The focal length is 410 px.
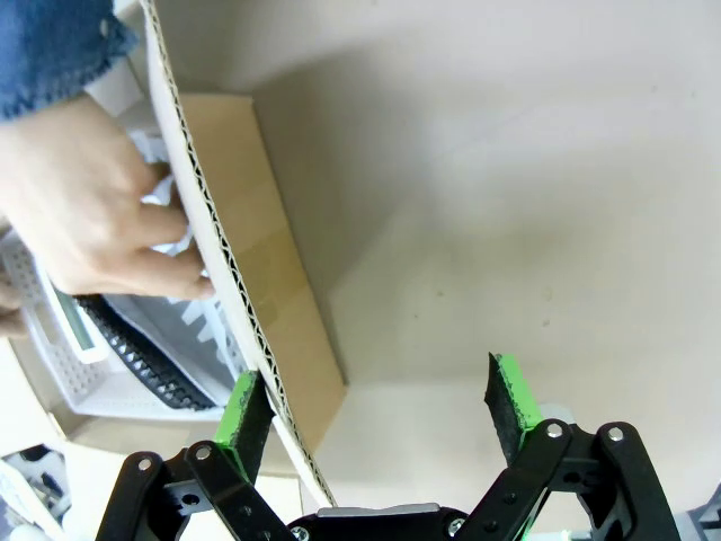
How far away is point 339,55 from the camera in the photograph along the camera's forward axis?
25.5cm

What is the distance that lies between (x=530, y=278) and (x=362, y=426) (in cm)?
20.1

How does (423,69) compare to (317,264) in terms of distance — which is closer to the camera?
(423,69)

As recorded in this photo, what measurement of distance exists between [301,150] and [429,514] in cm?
26.1

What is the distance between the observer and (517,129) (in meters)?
0.24

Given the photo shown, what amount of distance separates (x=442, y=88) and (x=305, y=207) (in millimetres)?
131

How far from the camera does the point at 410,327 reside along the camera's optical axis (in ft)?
1.03

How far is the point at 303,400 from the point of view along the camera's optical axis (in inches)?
11.05

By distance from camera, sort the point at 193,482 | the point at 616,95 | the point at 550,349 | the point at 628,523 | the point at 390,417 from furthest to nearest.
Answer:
the point at 390,417, the point at 550,349, the point at 616,95, the point at 193,482, the point at 628,523

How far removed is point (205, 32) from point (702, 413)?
21.08 inches

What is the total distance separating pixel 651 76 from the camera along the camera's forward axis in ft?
0.65

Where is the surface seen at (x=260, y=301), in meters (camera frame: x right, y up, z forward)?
(-0.064, -0.014, 0.256)

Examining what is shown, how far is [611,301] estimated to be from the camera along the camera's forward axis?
0.26 m

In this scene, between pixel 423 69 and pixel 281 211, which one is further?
pixel 281 211

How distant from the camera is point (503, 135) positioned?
0.25 metres

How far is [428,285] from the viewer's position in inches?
11.70

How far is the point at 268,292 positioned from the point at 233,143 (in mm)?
102

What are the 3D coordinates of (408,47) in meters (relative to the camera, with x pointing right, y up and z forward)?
(0.031, 0.154, 0.242)

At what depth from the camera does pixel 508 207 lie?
0.858 ft

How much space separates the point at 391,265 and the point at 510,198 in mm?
98

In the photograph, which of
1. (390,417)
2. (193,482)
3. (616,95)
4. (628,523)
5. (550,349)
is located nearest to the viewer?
(628,523)

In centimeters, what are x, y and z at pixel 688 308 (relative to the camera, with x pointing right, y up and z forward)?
(24.9, -2.2, 24.1)

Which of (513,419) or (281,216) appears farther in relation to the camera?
(281,216)
